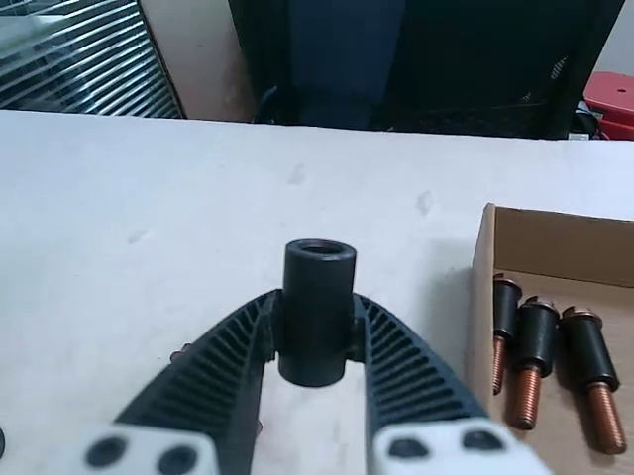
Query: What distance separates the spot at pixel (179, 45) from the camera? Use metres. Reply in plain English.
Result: 1.244 m from the camera.
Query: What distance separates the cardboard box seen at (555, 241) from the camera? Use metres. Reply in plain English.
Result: 0.260 m from the camera.
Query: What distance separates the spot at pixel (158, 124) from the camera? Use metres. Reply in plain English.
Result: 0.475 m from the camera.
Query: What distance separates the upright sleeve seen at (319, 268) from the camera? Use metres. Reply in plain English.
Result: 0.118 m from the camera.
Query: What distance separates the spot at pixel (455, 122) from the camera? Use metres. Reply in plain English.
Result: 0.656 m from the camera.
